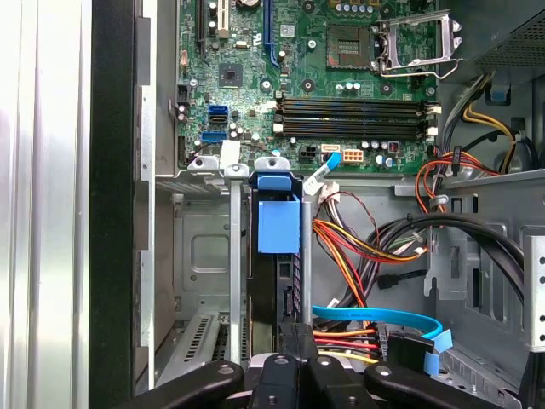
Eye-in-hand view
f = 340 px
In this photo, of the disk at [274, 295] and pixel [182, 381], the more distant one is the disk at [274, 295].
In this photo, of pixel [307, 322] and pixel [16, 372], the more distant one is pixel [16, 372].
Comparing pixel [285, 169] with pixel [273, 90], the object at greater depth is pixel [273, 90].
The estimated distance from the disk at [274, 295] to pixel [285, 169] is 2.6 inches.
